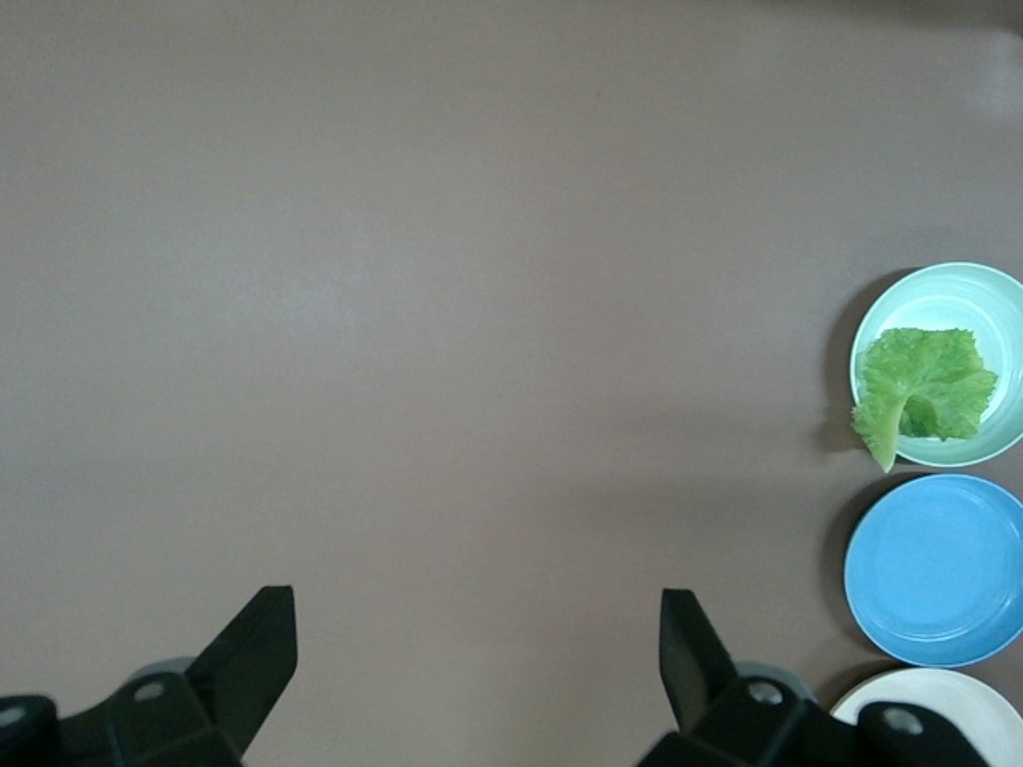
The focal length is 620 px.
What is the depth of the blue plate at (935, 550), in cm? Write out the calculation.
Physical size ≈ 19.6 cm
Opposite edges: (934, 475), (934, 665)
Size in the image = 665 - 475 = 190 px
Depth = focal length * physical size / size in the image = 620 * 19.6 / 190 = 64.0 cm
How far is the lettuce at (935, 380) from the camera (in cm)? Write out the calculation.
Physical size ≈ 14.2 cm
Opposite edges: (853, 414), (982, 362)
Size in the image = sqrt((982 - 853)^2 + (414 - 362)^2) = 139 px
Depth = focal length * physical size / size in the image = 620 * 14.2 / 139 = 63.3 cm
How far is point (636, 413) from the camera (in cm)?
62.9
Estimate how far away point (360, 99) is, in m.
0.61
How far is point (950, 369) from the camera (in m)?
0.61
